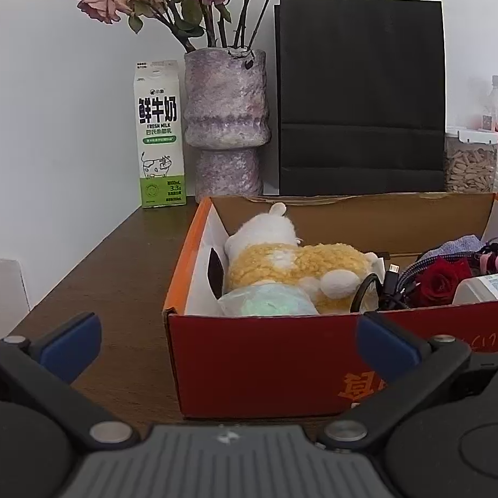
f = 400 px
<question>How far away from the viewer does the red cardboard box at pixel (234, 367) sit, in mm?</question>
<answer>roughly 186 millimetres</answer>
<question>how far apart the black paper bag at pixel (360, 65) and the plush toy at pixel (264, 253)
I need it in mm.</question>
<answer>roughly 388 millimetres</answer>
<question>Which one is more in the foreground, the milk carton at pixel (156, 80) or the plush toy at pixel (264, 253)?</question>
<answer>the plush toy</answer>
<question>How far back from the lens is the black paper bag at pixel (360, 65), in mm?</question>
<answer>roughly 531 millimetres</answer>
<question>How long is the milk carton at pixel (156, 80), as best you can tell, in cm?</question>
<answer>roughly 22.9 centimetres</answer>
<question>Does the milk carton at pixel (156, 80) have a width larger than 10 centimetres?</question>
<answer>no</answer>
